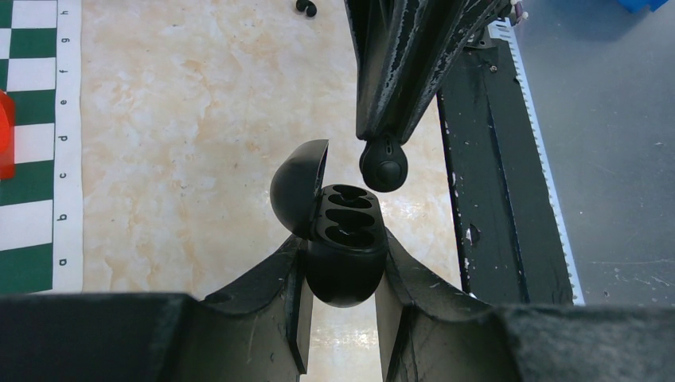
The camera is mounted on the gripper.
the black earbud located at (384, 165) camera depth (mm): 113
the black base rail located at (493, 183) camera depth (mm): 382
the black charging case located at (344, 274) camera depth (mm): 92
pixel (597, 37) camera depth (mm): 521
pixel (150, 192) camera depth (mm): 302
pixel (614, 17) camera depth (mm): 551
